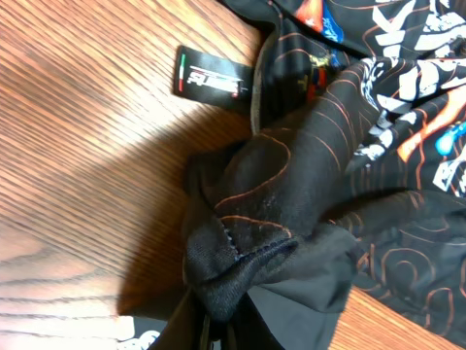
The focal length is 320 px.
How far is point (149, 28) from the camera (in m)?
0.178
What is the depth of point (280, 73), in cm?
20.2
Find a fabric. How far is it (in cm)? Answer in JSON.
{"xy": [368, 194], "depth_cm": 22.9}
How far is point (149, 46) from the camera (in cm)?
18.0
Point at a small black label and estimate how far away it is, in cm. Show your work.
Location: (213, 82)
Endpoints: (176, 69), (250, 90)
Apparent size = √((250 − 176)² + (90 − 69)²) = 77 px
Actual size ≈ 5.0 cm
Depth = focal length × actual size ÷ apparent size = 320 × 5.0 ÷ 77 = 20.8 cm
